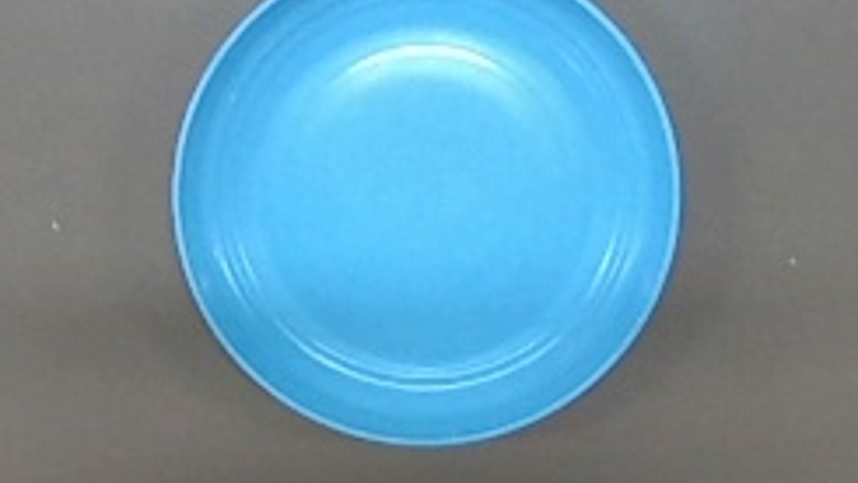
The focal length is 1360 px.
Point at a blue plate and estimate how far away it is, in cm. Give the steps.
Location: (429, 169)
Edges: (176, 194), (677, 194)
Span in pixels = 677 - 176 = 501 px
True span ~ 19.5 cm
Depth = focal length * true span / span in pixels = 1360 * 19.5 / 501 = 52.9 cm
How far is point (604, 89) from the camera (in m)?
0.529
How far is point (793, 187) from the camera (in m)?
0.546
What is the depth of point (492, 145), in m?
0.540
